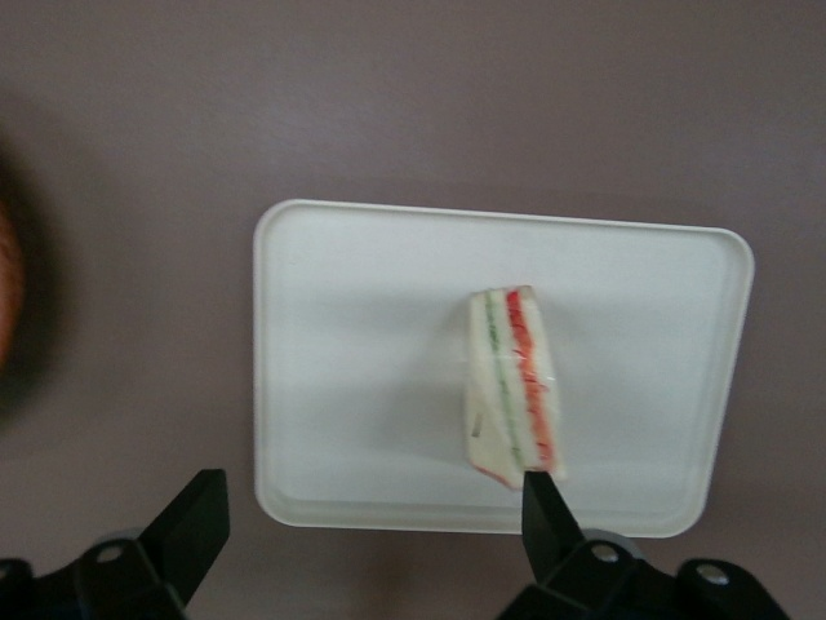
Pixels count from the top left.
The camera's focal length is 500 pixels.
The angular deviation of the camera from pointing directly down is 12 deg.
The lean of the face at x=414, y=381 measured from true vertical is 90 deg.
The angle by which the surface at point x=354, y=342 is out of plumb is 90 deg.
